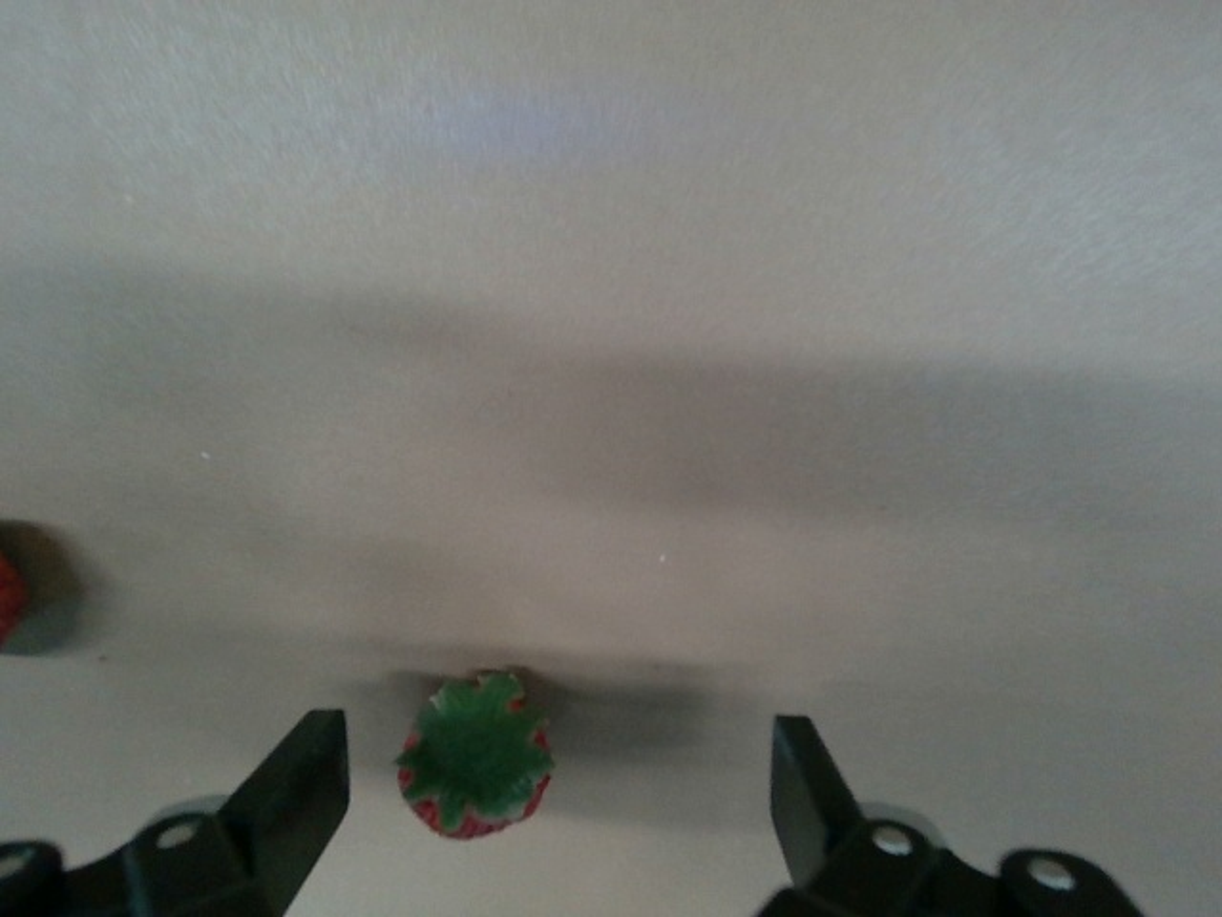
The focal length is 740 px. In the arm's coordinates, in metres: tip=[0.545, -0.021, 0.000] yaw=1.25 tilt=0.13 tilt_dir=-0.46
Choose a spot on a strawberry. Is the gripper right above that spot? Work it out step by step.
Strawberry: at (478, 763)
Going straight down, the gripper lands at: (569, 712)
Offset right in the picture ~ -0.017 m
Offset up in the picture ~ 0.001 m
Picture right, in the arm's axes = (cos(yaw), sin(yaw)) = (cos(1.25), sin(1.25)) = (0.315, 0.949)
Picture up, in the arm's axes = (-sin(yaw), cos(yaw)) = (-0.949, 0.315)
Move = offset right * picture right + offset up * picture up = -0.017 * (0.315, 0.949) + 0.001 * (-0.949, 0.315) = (-0.006, -0.016) m
Goal = tip + move = (0.545, -0.021) + (-0.006, -0.016) = (0.539, -0.037) m
Distance to move = sqrt((-0.006)**2 + (-0.016)**2) = 0.017 m
Lined up (within 0.02 m)? 0.017 < 0.02, so yes
